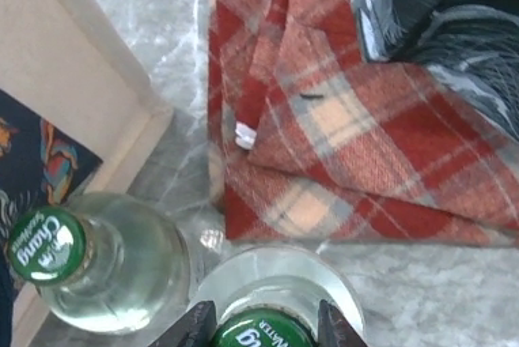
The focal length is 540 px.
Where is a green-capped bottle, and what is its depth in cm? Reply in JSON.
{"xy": [109, 263], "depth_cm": 20.1}
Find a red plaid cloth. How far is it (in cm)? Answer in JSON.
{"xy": [366, 151], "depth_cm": 31.5}
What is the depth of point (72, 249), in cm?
17.8
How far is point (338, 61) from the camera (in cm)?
33.1
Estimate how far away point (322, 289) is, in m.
0.160
